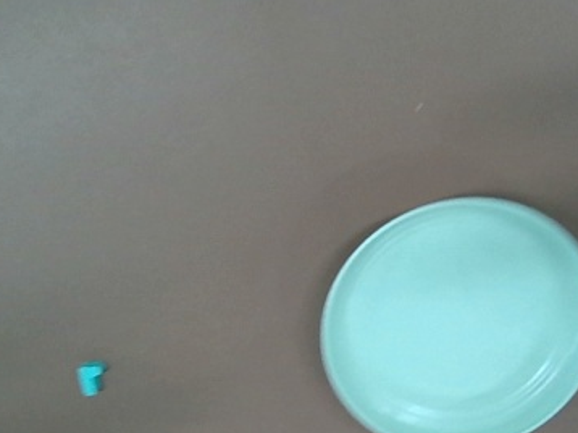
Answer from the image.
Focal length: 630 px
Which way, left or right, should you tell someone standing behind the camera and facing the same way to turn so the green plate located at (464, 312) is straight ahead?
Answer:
right
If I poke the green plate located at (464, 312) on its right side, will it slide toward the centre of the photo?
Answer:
yes
